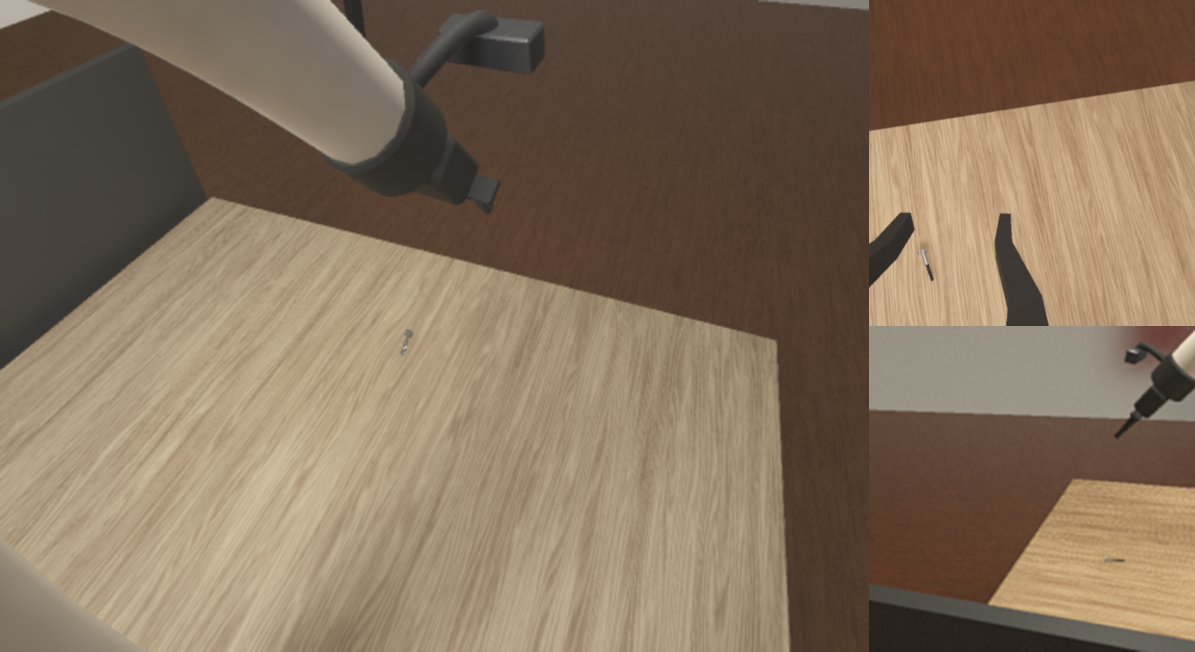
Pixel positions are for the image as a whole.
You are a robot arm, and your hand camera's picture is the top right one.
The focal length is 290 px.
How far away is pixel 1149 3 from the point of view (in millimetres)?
1433

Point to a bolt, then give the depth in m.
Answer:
[925,261], 0.336 m

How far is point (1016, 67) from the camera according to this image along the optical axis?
1.275 meters

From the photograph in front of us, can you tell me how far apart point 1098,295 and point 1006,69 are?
43.19 inches

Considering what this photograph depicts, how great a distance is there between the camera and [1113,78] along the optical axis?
1.291 m

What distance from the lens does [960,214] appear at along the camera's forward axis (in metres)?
0.364

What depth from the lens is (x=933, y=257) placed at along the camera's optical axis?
0.346 metres

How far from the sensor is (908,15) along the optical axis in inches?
51.97

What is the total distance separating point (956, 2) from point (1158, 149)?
1288 millimetres

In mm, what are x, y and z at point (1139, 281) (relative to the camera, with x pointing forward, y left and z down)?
(352, -136, 150)

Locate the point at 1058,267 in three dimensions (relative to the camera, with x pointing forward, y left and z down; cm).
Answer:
(35.1, -3.3, 13.1)

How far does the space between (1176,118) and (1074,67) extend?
0.935 metres

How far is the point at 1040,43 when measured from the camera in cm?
132.1

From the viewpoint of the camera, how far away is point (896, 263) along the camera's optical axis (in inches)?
13.42
